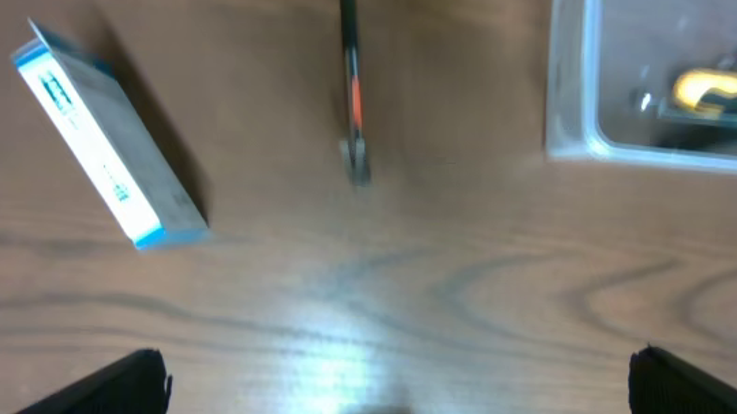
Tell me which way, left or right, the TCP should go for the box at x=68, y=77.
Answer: left
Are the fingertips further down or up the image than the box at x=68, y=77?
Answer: down
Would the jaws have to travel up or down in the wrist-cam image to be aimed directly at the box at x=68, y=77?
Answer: up
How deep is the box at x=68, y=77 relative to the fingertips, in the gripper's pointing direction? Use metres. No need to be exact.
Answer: 0.20
